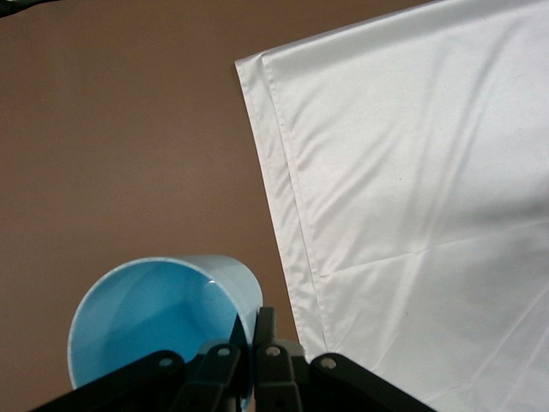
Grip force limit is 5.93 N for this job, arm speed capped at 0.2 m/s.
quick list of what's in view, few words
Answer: Cup, cloth, gripper, brown surface
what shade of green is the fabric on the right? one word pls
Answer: White
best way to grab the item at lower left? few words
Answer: Pinch the rim wall gently
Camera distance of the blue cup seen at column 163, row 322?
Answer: 19.3 cm or so.
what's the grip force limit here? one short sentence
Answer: The grip force limit is 5.93 N.
